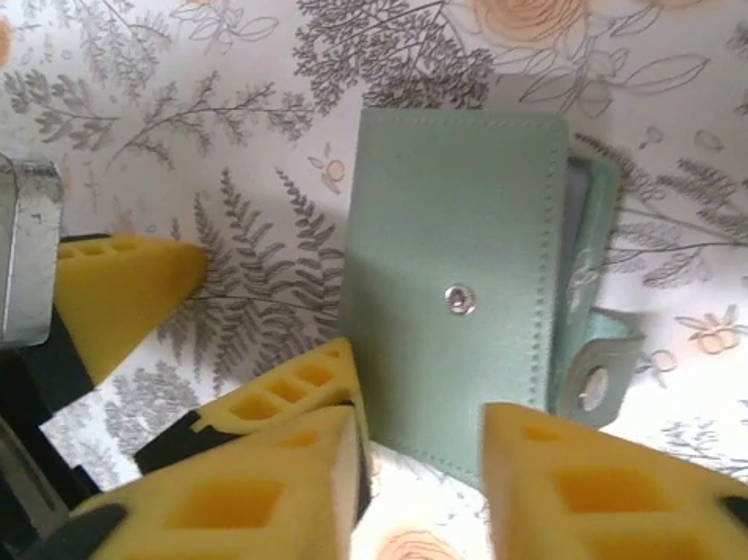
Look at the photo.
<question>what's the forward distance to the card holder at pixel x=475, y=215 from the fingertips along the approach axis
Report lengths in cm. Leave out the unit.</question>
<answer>8.1</answer>
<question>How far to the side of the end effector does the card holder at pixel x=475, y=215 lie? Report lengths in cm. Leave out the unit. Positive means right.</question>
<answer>+1.7</answer>
